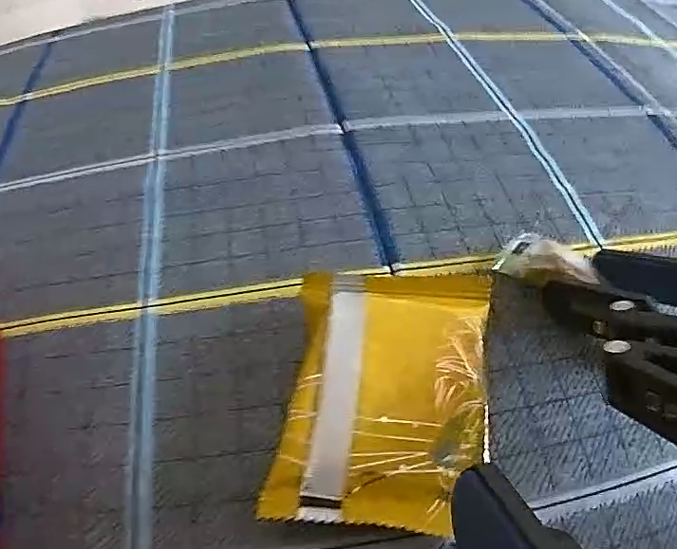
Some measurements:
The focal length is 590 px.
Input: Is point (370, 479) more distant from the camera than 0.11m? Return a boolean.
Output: true
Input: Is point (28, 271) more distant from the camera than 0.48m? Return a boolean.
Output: false
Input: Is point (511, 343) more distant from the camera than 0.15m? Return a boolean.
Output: true
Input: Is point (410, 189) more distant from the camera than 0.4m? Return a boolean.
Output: false
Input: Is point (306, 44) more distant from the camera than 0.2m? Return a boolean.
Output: true
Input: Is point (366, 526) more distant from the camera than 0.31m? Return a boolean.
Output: false
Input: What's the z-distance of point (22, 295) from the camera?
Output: 0.235m
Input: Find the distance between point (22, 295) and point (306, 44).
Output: 0.262m
